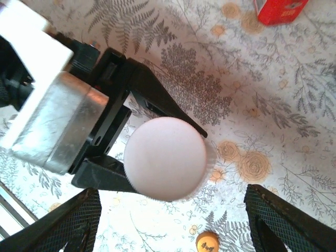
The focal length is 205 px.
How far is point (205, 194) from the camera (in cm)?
28.7
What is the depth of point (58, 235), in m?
0.063
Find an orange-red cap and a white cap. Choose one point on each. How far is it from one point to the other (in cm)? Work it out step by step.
Orange-red cap: pixel (208, 242), depth: about 26.8 cm
White cap: pixel (166, 157), depth: about 9.2 cm
Difference across the image: about 14.9 cm
Depth difference = 26.8 - 9.2 = 17.6 cm
Total distance = sqrt(difference across the image^2 + depth difference^2) = sqrt(14.9^2 + 17.6^2) = 23.1 cm
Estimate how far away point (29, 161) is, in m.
0.083
